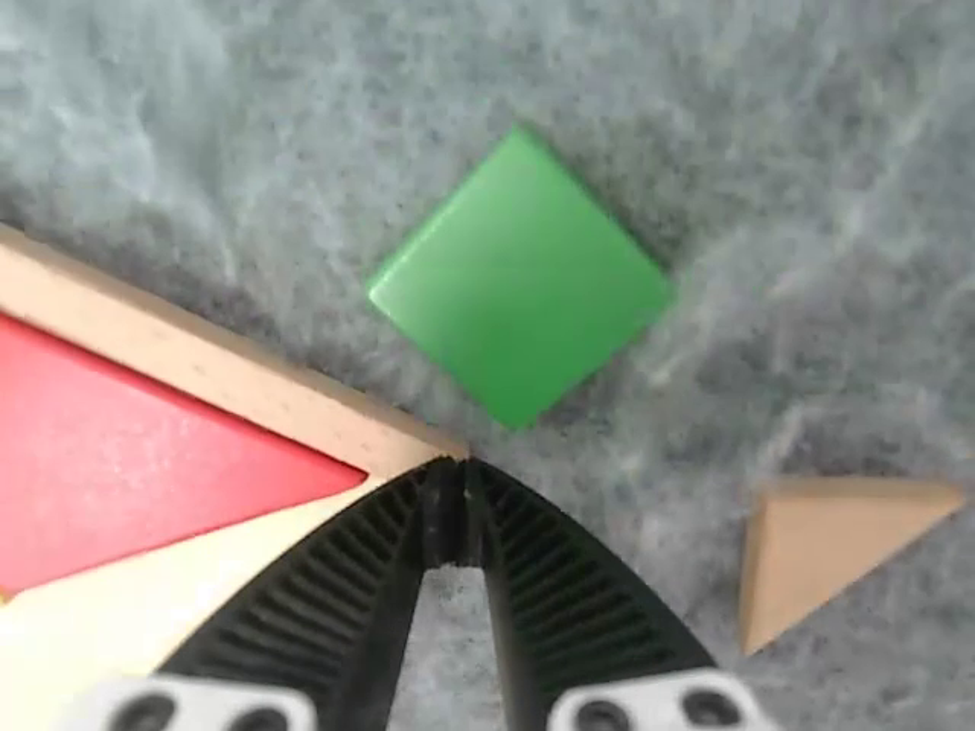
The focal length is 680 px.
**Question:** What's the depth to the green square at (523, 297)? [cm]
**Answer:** 10.6 cm

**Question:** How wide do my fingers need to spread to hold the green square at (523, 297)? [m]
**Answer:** 0.035 m

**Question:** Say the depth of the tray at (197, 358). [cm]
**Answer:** 11.3 cm

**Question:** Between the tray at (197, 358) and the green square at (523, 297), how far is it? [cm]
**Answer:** 5.4 cm

